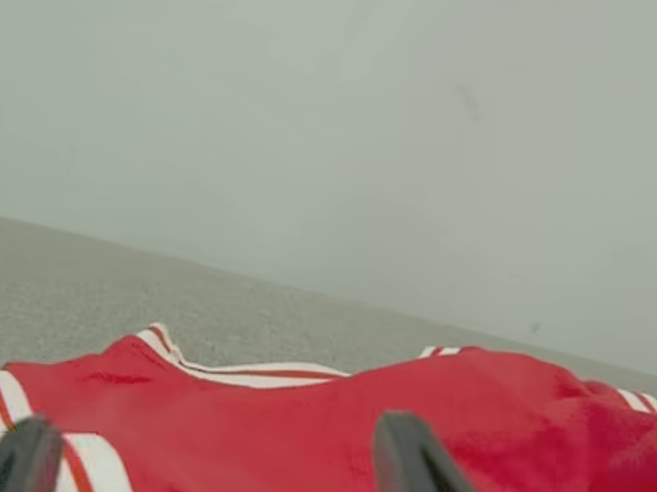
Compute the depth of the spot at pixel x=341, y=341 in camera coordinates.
39.3cm
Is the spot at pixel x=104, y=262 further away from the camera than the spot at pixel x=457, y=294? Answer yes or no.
no
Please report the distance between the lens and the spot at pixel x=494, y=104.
69.9cm
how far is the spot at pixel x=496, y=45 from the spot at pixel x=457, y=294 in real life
21.7cm
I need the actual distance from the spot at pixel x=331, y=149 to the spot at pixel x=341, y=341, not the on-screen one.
33.4cm
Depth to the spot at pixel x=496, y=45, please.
68.3cm
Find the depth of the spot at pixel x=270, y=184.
70.9cm
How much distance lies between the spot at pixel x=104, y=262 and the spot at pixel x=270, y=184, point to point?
31.5cm
